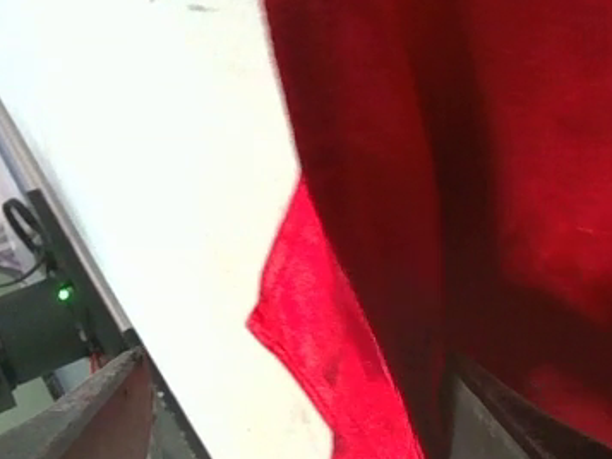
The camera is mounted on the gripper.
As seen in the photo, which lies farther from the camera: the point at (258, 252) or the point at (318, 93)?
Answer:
The point at (258, 252).
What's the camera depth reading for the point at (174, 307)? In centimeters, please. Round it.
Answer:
35 cm.
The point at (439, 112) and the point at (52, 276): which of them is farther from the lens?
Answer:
The point at (52, 276).
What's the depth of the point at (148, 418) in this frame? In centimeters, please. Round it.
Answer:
14 cm.
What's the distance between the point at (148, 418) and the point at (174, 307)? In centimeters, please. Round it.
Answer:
21 cm.
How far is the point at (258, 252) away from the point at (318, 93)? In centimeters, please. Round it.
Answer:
11 cm.
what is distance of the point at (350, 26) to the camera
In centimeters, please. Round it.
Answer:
12 cm.
